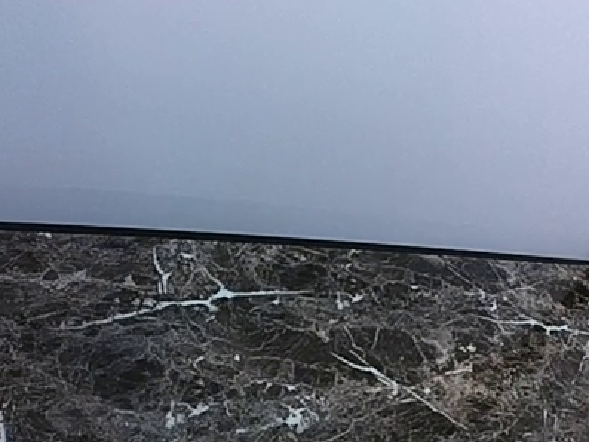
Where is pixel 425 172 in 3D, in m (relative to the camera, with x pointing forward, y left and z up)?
(0.668, -0.174, 0.066)

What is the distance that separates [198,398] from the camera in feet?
1.43

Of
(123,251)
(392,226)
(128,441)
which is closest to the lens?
(128,441)

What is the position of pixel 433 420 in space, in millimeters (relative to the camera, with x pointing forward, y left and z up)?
(489, -146, -206)

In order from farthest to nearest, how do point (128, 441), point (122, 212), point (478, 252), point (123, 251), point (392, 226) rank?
point (478, 252)
point (392, 226)
point (122, 212)
point (123, 251)
point (128, 441)

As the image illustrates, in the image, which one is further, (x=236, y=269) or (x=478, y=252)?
(x=478, y=252)

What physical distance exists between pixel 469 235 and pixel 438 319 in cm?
21.2

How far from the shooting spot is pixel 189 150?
1.840 ft

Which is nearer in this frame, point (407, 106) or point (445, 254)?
point (407, 106)

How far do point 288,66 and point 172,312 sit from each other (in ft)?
0.93

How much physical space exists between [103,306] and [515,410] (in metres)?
0.47

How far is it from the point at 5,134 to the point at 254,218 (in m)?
0.32

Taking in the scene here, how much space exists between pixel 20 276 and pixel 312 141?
0.36 meters

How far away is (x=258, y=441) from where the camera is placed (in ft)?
1.37

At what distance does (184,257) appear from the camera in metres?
0.57

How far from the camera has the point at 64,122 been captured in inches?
19.48

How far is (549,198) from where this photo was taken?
30.23 inches

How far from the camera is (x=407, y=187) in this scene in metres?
0.68

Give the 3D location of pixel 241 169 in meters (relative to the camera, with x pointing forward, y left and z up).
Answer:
(0.596, 0.063, 0.060)

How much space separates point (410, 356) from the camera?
0.55 m

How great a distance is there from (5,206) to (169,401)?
31.2 cm

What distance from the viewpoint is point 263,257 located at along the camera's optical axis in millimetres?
611

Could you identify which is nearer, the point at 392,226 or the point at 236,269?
the point at 236,269
